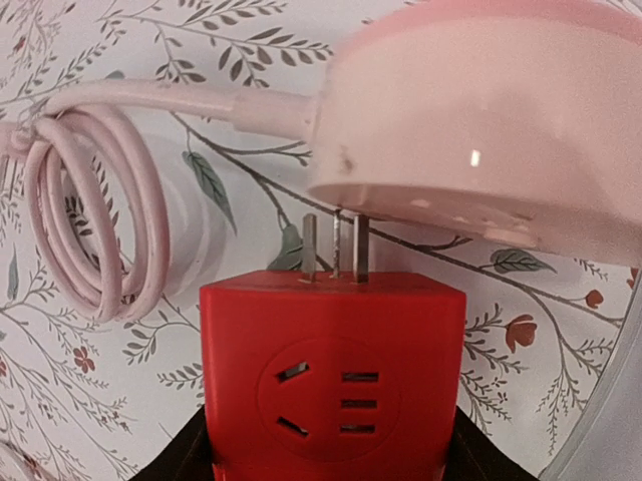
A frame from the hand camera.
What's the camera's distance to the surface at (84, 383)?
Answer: ~0.135 m.
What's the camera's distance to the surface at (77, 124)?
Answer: ~0.092 m.
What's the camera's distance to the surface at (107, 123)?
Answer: ~0.090 m.
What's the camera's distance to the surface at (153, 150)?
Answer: ~0.133 m.
